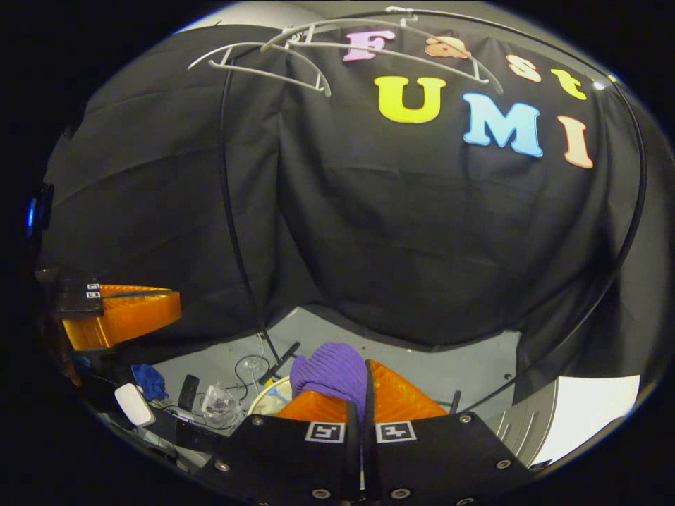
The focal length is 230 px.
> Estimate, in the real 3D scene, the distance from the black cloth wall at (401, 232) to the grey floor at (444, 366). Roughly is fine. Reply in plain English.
The 3D distance between the black cloth wall at (401, 232) and the grey floor at (444, 366) comes to 77 centimetres.
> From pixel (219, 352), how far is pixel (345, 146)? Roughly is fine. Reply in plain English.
From pixel (219, 352) to pixel (345, 146) it is 126 centimetres.
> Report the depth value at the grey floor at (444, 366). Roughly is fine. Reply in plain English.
The grey floor at (444, 366) lies at roughly 89 centimetres from the camera.
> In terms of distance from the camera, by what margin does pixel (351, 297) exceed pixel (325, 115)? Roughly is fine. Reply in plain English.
The offset in depth of pixel (351, 297) relative to pixel (325, 115) is 38 centimetres.
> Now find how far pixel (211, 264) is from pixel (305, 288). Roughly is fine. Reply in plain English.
distance from pixel (305, 288) to pixel (211, 264) is roughly 63 centimetres
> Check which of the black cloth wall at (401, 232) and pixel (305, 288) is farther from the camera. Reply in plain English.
Of the black cloth wall at (401, 232) and pixel (305, 288), the camera is farther from pixel (305, 288).
